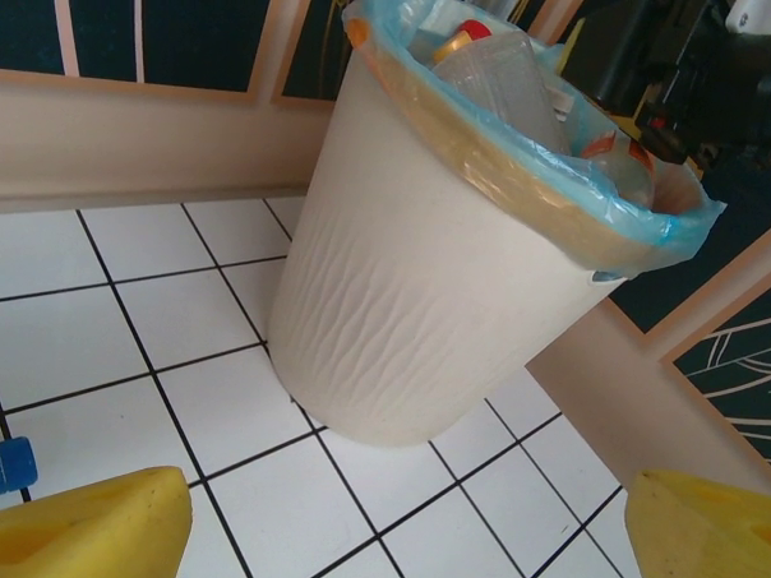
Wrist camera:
### If the left and right halves of the photo were swapped, would the blue cap at column 15, row 471 end up in the left half?
A) yes
B) no
B) no

### Starting from the middle of the photo, should the arm slide left or right to touch the blue cap at column 15, row 471?
A) left
B) right
A) left

